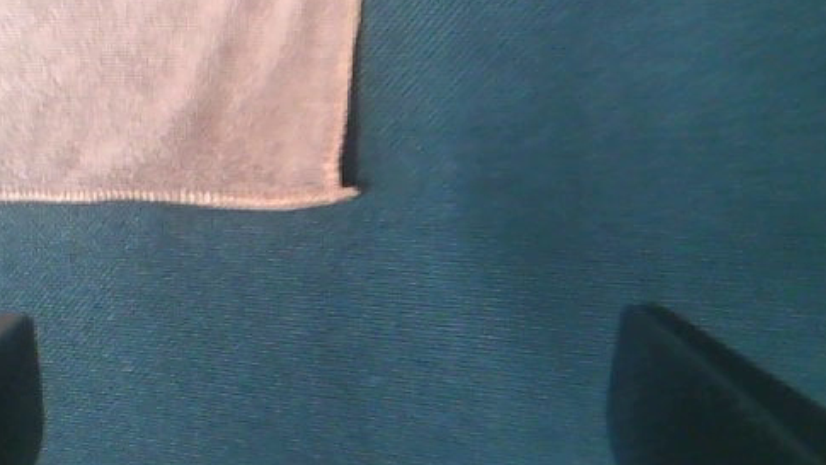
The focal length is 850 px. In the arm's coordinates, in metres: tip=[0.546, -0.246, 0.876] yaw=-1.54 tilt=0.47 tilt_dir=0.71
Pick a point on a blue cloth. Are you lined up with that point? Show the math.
Blue cloth: at (341, 397)
Going straight down, the gripper lands at: (442, 262)
Error right in the picture ≈ -0.030 m
Error up in the picture ≈ -0.041 m
Picture right, in the arm's axes = (cos(yaw), sin(yaw)) = (cos(-1.54), sin(-1.54)) = (0.031, -1.000)
Picture up, in the arm's axes = (-sin(yaw), cos(yaw)) = (1.000, 0.031)
Move = error right × picture right + error up × picture up = -0.030 × (0.031, -1.000) + (-0.041) × (1.000, 0.031) = (-0.042, 0.029) m
New position = tip + move = (0.546, -0.246) + (-0.042, 0.029) = (0.504, -0.217) m
Distance to move = √((-0.042)² + 0.029²) = 0.051 m
Lined up (within 0.02 m)? 0.051 ≥ 0.02, so no
